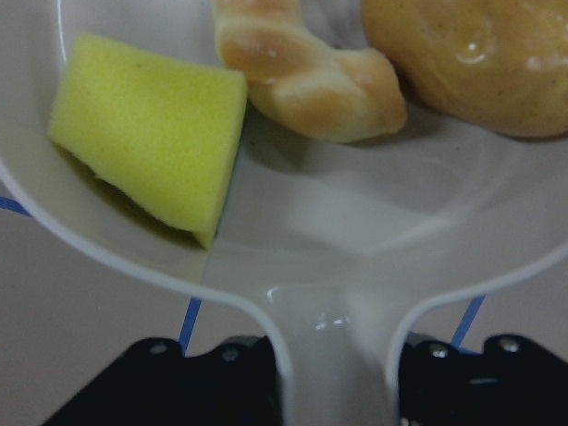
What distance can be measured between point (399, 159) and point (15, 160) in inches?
5.47

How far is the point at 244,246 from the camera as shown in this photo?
0.541 feet

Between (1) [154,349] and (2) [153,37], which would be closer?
(1) [154,349]

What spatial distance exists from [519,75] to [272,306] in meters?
0.114

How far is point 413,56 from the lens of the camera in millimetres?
160

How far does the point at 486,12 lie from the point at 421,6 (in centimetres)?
2.2

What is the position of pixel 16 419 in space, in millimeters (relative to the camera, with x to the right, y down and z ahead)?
(-216, 167, 354)

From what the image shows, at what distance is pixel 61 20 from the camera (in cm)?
17.1

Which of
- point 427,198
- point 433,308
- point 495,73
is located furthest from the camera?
point 427,198

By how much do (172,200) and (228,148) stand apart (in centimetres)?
2.6

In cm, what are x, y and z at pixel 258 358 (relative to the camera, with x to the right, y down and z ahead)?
(-0.6, 3.6, 10.8)

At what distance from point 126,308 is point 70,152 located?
21.5cm

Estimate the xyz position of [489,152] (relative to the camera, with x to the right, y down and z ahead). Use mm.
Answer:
(86, -25, 178)

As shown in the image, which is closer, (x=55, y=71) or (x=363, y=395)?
(x=363, y=395)

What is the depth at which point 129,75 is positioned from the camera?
5.67 inches

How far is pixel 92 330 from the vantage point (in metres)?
0.344

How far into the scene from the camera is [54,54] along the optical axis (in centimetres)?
16.6

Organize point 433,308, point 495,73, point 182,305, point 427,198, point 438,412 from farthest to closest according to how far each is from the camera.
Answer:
1. point 182,305
2. point 427,198
3. point 495,73
4. point 433,308
5. point 438,412

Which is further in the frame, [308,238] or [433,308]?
[308,238]

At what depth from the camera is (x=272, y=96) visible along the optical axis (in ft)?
0.512

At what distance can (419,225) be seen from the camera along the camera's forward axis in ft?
0.560

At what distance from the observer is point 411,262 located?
15.2cm

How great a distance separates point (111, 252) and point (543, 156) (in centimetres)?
16.2
